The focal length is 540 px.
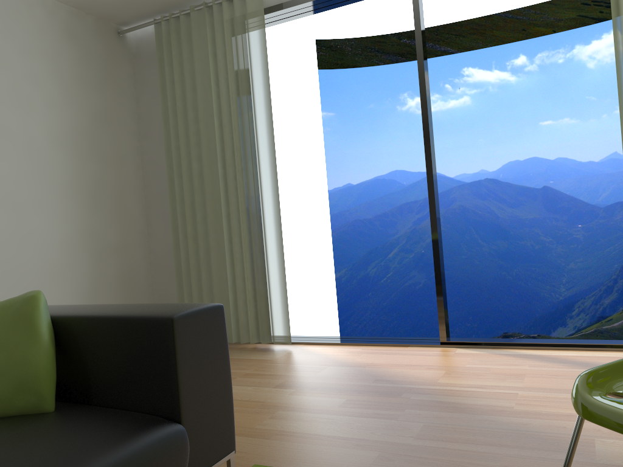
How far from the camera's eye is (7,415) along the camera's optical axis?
1.49 metres

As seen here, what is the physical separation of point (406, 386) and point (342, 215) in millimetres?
7043

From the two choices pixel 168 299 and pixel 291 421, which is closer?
pixel 291 421

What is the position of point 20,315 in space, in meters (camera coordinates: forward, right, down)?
(1.58, -0.85, 0.24)

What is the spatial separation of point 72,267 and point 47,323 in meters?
2.45

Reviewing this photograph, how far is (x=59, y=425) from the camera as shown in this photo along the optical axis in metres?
1.40

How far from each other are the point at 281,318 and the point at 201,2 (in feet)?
8.12

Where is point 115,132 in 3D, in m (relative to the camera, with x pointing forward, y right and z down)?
(4.32, -1.57, -0.81)

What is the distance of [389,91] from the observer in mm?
9659

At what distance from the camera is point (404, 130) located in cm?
962

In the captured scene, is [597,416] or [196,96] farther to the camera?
[196,96]

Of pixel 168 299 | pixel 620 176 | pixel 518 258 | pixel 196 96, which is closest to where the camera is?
pixel 196 96

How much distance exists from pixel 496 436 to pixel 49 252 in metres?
3.08

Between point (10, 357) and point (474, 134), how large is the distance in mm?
8836

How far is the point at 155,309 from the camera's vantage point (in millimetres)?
1596

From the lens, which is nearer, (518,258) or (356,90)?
(518,258)

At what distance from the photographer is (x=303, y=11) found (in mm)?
3963

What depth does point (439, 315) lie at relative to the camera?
11.6 feet

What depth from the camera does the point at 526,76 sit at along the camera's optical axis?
8931 mm

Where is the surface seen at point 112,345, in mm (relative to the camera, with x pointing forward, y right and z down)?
(1580, -584, 327)

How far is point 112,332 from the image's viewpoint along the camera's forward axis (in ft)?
5.18

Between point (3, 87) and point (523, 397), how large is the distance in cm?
356

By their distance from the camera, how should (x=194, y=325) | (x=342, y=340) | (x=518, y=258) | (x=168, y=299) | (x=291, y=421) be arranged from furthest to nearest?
(x=518, y=258) → (x=168, y=299) → (x=342, y=340) → (x=291, y=421) → (x=194, y=325)
